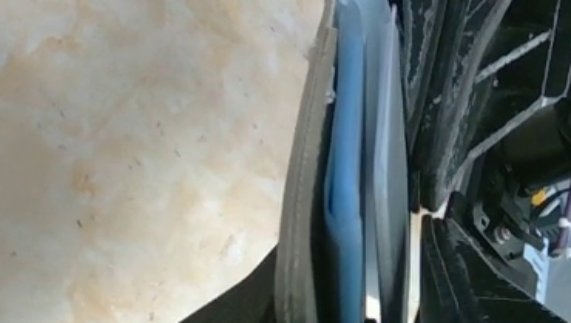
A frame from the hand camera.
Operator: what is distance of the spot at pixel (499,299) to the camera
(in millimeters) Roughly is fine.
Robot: 101
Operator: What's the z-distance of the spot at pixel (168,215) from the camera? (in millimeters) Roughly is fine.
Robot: 310
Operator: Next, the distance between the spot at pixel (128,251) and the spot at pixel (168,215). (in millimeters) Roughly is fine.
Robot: 26
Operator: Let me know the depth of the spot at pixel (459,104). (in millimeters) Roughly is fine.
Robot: 160
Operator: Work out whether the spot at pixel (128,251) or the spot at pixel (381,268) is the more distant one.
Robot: spot at pixel (128,251)
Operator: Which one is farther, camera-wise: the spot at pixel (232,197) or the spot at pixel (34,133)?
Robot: spot at pixel (232,197)
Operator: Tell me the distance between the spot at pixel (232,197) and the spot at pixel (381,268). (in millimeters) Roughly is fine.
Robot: 226
